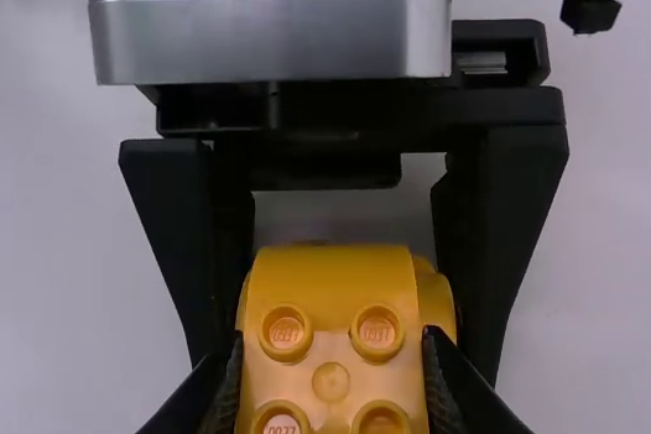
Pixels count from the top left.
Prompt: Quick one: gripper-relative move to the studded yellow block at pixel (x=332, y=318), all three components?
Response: Left: 0.1 cm, up: 0.8 cm, forward: 0.1 cm.

